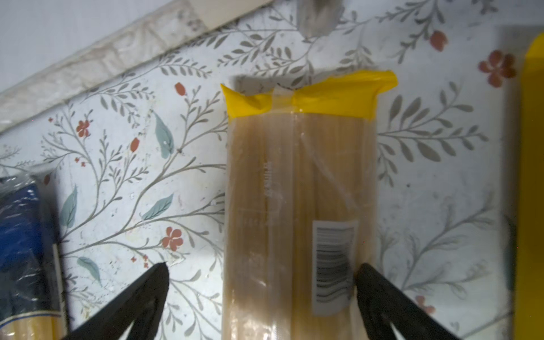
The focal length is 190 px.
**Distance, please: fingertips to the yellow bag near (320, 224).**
about 1.5 in

